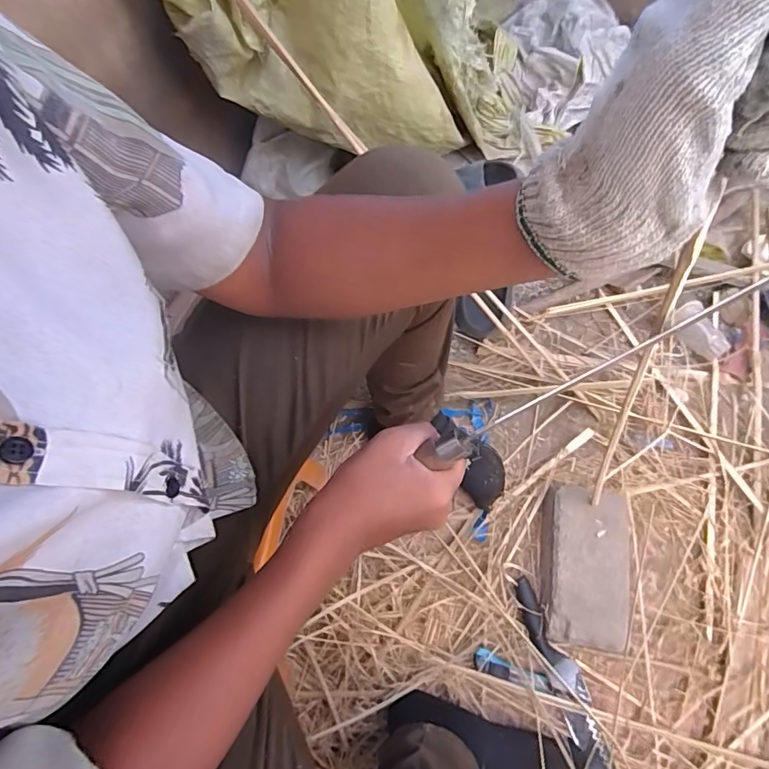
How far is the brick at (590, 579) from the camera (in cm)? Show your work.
Edge pixels: (582, 488), (579, 648)
Real span: about 22.8 cm
Span in the image = sqrt((582 - 579)^2 + (648 - 488)^2) = 160 px
Focal length: about 470 px
Distance from the camera = focal length * real span / span in the image = 470 * 22.8 / 160 = 67.0 cm
